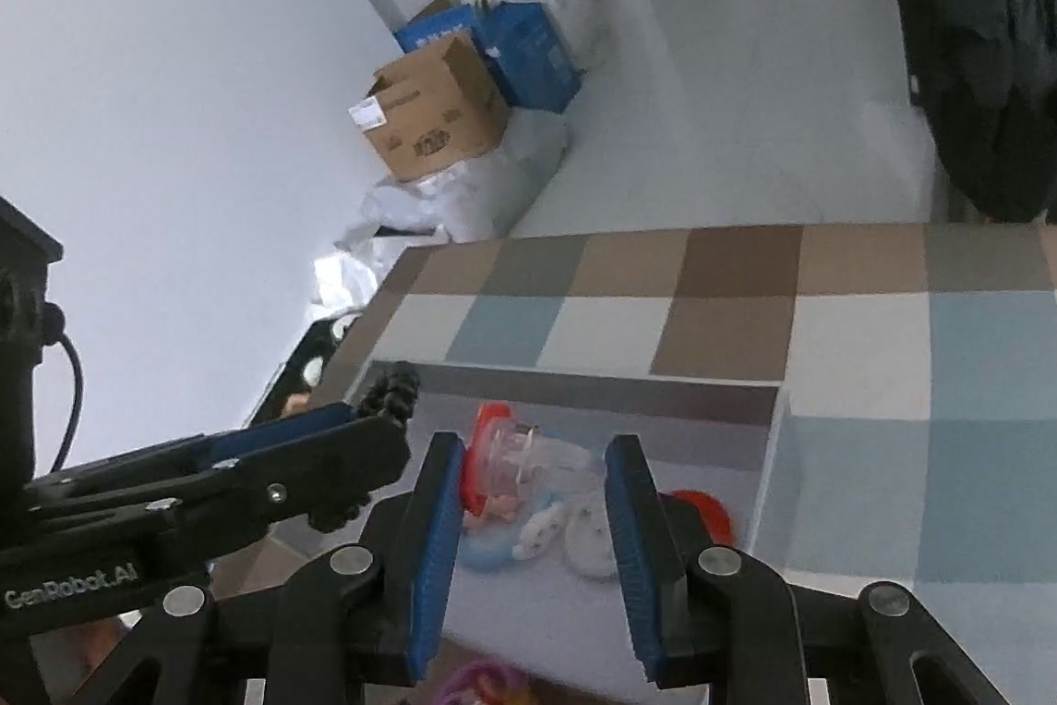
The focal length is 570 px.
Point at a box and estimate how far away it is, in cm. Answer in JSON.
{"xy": [432, 109], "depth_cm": 108.6}
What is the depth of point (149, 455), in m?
0.16
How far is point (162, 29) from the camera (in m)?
0.81
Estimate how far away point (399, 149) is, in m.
1.16
